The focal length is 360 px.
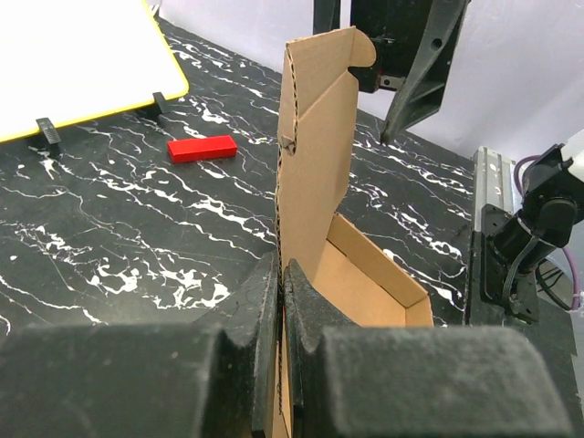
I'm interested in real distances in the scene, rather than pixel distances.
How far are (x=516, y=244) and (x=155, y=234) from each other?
1.417 feet

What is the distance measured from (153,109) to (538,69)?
0.62 metres

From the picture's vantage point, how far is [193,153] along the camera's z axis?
17.89 inches

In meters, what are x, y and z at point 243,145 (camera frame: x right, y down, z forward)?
(-0.060, -0.108, 0.511)

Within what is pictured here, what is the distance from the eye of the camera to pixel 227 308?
0.09 meters

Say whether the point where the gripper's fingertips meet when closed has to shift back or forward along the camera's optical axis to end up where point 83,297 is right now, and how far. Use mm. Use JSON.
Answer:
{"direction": "forward", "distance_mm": 156}

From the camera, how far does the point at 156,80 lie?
0.49 metres

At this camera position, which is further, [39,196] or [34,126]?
[34,126]

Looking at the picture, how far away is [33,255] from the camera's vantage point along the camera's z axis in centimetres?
31.9

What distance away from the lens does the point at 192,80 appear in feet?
1.97

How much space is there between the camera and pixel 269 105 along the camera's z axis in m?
0.61

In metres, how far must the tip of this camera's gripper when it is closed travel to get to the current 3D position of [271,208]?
0.29

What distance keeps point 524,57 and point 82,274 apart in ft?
2.32

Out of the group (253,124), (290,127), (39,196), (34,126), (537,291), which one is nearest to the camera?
(290,127)

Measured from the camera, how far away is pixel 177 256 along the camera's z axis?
14.06 inches

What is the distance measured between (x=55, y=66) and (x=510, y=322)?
2.007 ft

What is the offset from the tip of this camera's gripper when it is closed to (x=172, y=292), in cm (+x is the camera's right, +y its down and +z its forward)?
(-10.2, 4.7, 18.0)

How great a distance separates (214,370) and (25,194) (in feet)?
1.37

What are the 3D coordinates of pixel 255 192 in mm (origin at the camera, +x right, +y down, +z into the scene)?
(-37, -36, 450)

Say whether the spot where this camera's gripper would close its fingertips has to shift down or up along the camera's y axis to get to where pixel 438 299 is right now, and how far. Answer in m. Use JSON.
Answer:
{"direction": "down", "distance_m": 0.070}

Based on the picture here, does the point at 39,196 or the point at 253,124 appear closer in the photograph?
the point at 39,196

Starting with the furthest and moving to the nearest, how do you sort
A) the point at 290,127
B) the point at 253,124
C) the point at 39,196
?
the point at 253,124, the point at 39,196, the point at 290,127

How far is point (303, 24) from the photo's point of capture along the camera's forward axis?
68.4 centimetres

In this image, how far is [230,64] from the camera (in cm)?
68.0

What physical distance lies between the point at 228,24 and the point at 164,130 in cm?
39.1

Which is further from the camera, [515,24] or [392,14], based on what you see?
[515,24]

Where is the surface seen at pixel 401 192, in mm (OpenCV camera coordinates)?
(173, -42, 530)
